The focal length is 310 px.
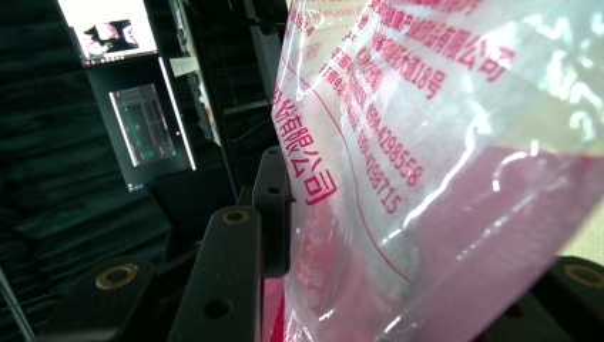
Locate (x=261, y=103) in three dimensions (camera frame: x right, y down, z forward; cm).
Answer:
(-21.1, -36.2, 166.5)

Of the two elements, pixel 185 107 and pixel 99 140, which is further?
pixel 99 140

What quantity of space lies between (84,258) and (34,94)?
1086 mm

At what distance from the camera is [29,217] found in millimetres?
1929

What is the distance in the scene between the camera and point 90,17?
59.18 inches

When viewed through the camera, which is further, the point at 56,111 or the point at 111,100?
the point at 56,111

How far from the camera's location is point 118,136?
65.44 inches

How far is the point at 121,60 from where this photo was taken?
158.0 centimetres

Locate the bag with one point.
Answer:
(440,143)

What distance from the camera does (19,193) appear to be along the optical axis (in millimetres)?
1887

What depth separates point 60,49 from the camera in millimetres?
1787

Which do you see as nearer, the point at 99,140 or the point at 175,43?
the point at 175,43

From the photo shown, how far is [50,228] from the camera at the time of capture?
1980 millimetres

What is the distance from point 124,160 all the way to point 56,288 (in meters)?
1.14

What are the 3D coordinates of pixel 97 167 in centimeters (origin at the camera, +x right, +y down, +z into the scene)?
(-131.8, -1.9, 198.8)

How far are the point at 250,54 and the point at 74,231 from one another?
5.361 feet

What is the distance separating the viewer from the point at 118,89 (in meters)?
1.60

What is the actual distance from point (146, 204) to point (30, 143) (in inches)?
29.31
